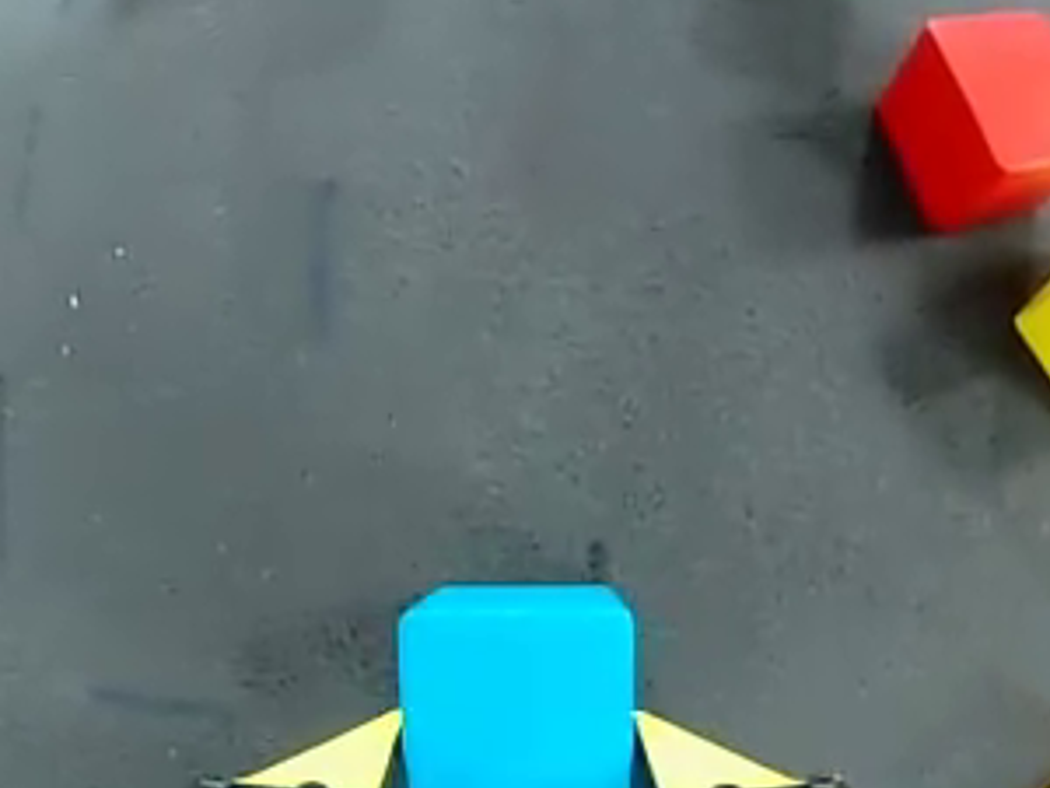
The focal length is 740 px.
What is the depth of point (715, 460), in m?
0.12
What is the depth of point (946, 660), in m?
0.12
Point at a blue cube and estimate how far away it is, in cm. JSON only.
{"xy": [519, 674], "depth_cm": 9.3}
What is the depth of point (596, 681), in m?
0.09
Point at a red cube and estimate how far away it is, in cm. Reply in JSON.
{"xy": [992, 120], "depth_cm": 9.3}
